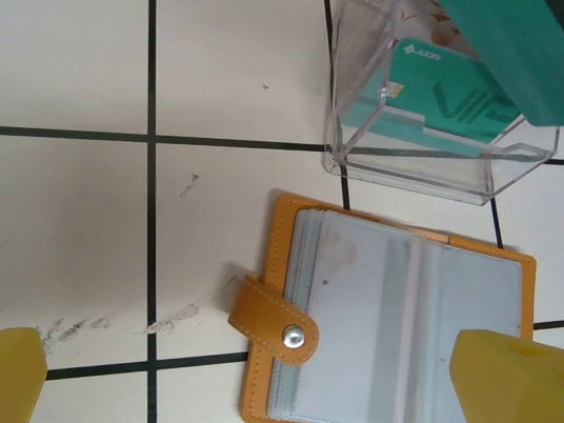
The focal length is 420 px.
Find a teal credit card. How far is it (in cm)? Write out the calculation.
Position in the image: (446, 102)
Edges: (436, 150), (464, 55)
Size in pixels = sqrt((464 - 436)**2 + (150 - 55)**2) = 99 px
Real size ~ 4.8 cm
Distance from the camera = focal length * real size / size in pixels = 420 * 4.8 / 99 = 20.4 cm
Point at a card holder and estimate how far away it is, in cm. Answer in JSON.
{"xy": [287, 394], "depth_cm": 18.0}
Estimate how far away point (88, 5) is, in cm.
19.8
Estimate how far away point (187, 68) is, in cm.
20.6
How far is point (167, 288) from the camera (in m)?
0.18
